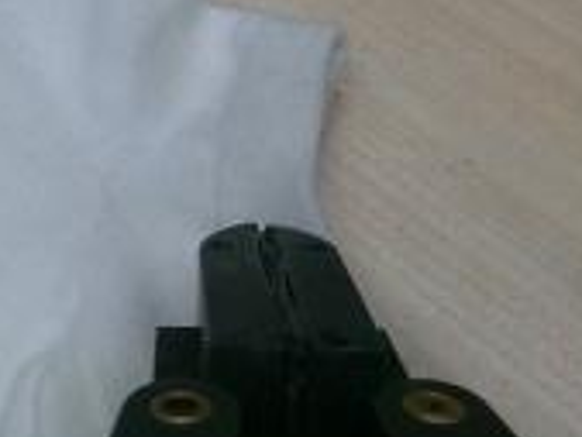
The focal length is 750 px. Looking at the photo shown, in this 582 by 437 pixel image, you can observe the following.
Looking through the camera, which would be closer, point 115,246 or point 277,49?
point 115,246

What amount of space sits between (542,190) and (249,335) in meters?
0.07

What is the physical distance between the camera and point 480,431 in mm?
67

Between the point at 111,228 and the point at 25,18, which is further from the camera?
the point at 25,18

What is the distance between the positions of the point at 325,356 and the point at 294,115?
0.05 metres

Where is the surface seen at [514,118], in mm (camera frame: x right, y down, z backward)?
(37, -17, -133)

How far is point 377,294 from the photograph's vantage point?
0.389 feet

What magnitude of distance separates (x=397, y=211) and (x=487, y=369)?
2.8 cm

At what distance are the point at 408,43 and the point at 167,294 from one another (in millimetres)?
70

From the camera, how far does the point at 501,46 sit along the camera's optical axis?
140 mm

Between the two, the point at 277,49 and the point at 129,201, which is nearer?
the point at 129,201

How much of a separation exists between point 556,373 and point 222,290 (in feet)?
0.19

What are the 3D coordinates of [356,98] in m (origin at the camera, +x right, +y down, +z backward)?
(0.011, -0.021, -0.133)

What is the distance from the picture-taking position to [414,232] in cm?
12.3

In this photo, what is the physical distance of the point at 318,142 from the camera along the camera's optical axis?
0.13m

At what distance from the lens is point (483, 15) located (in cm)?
14.2

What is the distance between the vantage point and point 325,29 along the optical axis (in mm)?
132

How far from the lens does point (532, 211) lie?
0.13m

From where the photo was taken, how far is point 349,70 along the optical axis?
0.445 ft

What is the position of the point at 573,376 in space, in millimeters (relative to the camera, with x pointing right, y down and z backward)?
(41, 23, -115)

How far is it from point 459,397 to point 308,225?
4.2 centimetres
